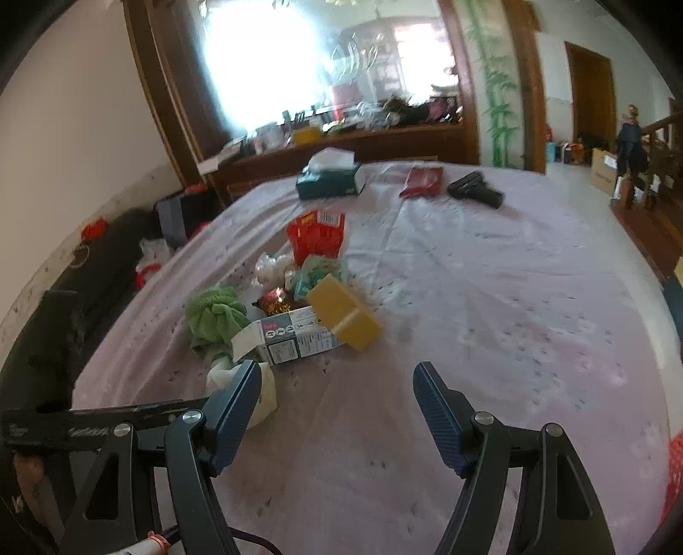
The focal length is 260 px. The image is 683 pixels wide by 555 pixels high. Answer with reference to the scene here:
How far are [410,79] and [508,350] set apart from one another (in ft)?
3.561

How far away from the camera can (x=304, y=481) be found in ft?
0.552

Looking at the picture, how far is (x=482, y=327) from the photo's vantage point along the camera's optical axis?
0.761 ft

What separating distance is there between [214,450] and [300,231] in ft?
0.957

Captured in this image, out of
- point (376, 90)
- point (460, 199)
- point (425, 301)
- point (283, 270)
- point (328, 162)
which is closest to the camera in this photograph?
point (425, 301)

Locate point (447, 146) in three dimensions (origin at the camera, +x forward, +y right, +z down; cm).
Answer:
(70.0, 36.4, -48.4)

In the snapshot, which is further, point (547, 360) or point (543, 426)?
point (547, 360)

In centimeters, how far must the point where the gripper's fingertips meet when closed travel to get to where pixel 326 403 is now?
11.0

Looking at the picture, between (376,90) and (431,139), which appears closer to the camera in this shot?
(431,139)

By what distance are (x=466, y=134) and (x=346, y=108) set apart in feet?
1.568

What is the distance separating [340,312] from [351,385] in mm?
70

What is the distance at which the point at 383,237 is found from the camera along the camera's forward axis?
39.6 cm

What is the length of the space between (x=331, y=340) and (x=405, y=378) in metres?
0.082

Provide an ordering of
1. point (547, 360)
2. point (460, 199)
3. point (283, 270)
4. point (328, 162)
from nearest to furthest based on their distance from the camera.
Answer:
point (547, 360) < point (283, 270) < point (460, 199) < point (328, 162)

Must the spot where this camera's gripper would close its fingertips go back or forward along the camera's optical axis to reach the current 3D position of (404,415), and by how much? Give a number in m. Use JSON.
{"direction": "forward", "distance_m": 0.065}

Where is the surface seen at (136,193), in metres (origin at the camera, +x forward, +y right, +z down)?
(1.149, -1.201, -0.611)

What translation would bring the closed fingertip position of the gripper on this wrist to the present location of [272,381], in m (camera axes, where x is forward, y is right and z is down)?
(0.083, -0.055, 0.038)

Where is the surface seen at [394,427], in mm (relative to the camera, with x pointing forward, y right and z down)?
(188, 47, 107)

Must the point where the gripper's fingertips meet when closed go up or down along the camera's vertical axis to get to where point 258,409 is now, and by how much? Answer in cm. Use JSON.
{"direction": "down", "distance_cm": 6.0}

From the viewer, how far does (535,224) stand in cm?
32.9

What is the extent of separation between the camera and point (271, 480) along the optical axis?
0.172m

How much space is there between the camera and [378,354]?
245mm

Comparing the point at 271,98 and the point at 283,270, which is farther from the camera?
the point at 271,98

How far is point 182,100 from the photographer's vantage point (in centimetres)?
87.9

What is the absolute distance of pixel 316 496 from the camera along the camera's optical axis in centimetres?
15.7

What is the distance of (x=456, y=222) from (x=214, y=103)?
1421 mm

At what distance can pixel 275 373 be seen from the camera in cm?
25.7
